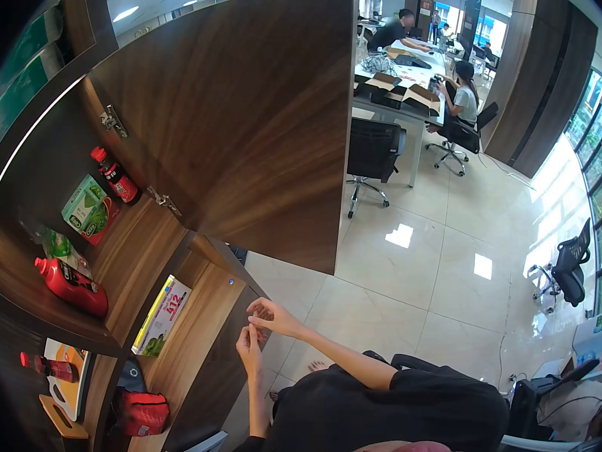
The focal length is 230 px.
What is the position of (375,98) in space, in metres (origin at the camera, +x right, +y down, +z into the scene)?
(0.557, -0.980, 1.513)

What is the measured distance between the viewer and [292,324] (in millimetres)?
482

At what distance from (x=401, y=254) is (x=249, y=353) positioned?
157.8 cm

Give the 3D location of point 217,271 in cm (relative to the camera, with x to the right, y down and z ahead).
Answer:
(-34.9, 18.7, 91.1)

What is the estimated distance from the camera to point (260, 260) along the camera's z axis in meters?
1.74

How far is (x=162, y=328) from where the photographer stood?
719mm

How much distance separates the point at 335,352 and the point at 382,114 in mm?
1850

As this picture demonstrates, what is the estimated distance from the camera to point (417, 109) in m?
1.38

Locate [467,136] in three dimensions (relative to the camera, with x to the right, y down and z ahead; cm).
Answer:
(157.4, -87.1, 166.5)

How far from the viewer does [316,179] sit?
21.4cm

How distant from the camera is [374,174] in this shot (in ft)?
4.58

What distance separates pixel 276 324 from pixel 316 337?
95 mm

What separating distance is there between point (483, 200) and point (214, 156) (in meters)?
2.58

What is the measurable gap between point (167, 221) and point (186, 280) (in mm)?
456

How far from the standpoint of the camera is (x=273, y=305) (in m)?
0.51

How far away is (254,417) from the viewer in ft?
1.21

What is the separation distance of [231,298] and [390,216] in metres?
1.55

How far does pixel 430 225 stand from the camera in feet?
6.00
